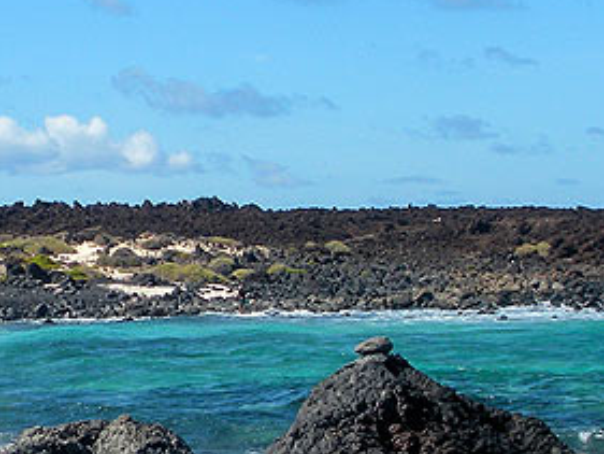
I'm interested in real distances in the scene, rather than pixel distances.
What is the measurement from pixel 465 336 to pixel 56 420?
14.1 metres

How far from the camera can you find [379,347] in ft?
36.3

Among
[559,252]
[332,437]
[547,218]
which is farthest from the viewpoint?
[547,218]

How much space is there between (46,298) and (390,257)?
739 inches

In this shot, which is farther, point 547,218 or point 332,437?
point 547,218

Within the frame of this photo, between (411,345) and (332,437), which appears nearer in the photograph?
(332,437)

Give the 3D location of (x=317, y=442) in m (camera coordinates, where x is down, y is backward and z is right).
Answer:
(1.55, -10.49, 0.11)

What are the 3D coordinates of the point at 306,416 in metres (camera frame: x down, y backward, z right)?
(1.39, -10.69, 0.03)

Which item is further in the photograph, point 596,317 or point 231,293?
point 231,293

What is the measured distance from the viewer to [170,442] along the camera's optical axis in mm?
15051

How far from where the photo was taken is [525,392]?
21.8 m

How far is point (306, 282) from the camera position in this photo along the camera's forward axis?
152ft

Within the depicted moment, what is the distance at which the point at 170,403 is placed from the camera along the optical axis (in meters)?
20.8

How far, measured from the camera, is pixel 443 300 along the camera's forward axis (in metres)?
40.7

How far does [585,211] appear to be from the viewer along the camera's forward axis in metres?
78.4

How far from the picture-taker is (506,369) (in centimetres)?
2511

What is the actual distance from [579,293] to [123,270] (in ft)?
58.3

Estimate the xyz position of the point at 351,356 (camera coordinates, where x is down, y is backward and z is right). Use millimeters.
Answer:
(2415, -27400, 911)

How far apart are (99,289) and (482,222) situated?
25.1 meters

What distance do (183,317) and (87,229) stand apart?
2771cm

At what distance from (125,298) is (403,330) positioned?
36.2ft

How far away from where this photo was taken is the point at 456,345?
29676mm

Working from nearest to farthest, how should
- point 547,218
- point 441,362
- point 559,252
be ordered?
point 441,362, point 559,252, point 547,218
